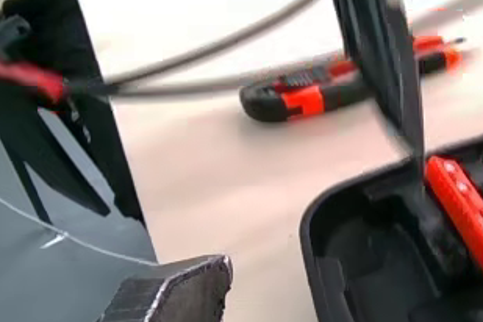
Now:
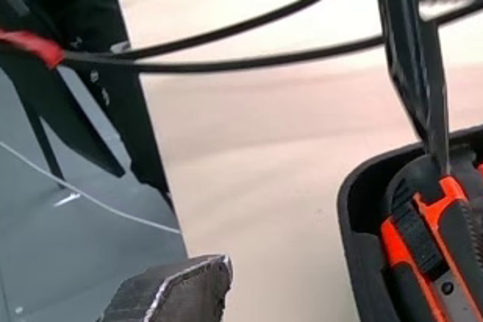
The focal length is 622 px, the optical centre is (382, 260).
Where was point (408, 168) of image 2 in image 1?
[365, 194]
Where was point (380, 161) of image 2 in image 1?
[338, 191]
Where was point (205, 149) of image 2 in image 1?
[176, 185]
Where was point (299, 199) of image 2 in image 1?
[267, 228]
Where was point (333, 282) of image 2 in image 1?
[302, 306]
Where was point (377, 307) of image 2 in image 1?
out of view
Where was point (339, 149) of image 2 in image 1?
[305, 178]
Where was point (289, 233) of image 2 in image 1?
[259, 262]
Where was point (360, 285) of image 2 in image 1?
[323, 307]
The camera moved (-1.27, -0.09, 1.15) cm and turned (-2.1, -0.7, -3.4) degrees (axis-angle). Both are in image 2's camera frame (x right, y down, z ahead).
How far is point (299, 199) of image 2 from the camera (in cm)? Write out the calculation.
In image 1: (267, 228)
Lens distortion: small
Corrected for the turn = (267, 228) rotated by (2.1, 0.7, 3.4) degrees = (277, 199)
Disparity in x = 277 - 299 = -22 px
Pixels from centre = 277 - 382 = -105 px
Depth = (focal length * move right - pixels from centre * move ahead) / disparity = (622 * (-1.27) - (-105) * 1.15) / (-22) = (-789.94 - (-120.75)) / (-22) = -669.19 / (-22) = 30.4 cm
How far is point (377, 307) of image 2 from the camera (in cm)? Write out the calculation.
In image 1: out of view, so can't triangulate
Estimated depth ~ 22.8 cm
